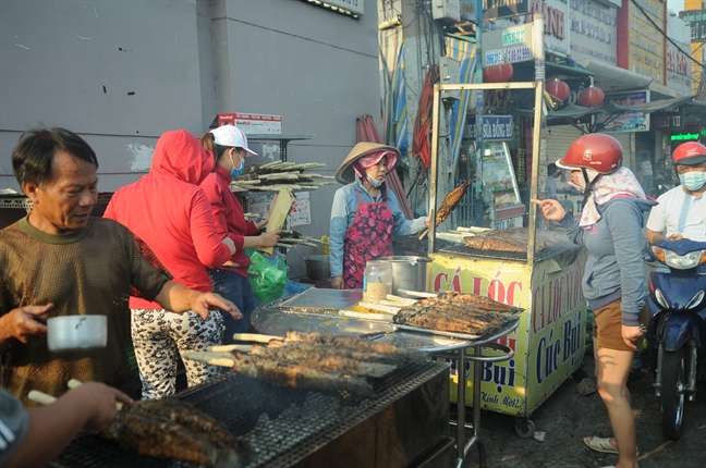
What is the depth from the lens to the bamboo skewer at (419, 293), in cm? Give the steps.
Edge pixels: (397, 292), (436, 296)
True size across the line of sight ≈ 25.3 cm
Size in pixels = √((436 - 397)² + (296 - 292)²) = 39 px
Focal length ≈ 590 px
Distance = focal length × true size / size in pixels = 590 × 25.3 / 39 = 382.7 cm
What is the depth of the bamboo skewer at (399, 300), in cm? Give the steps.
Edge pixels: (386, 296), (415, 302)
True size across the line of sight ≈ 18.3 cm
Size in pixels = √((415 - 386)² + (302 - 296)²) = 30 px
Distance = focal length × true size / size in pixels = 590 × 18.3 / 30 = 359.9 cm
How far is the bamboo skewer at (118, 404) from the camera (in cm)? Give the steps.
Edge pixels: (67, 382), (122, 406)
True size across the line of sight ≈ 21.7 cm
Size in pixels = √((122 - 67)² + (406 - 382)²) = 60 px
Distance = focal length × true size / size in pixels = 590 × 21.7 / 60 = 213.4 cm
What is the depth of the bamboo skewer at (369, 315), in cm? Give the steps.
Edge pixels: (338, 312), (392, 318)
True size across the line of sight ≈ 31.9 cm
Size in pixels = √((392 - 338)² + (318 - 312)²) = 54 px
Distance = focal length × true size / size in pixels = 590 × 31.9 / 54 = 348.5 cm
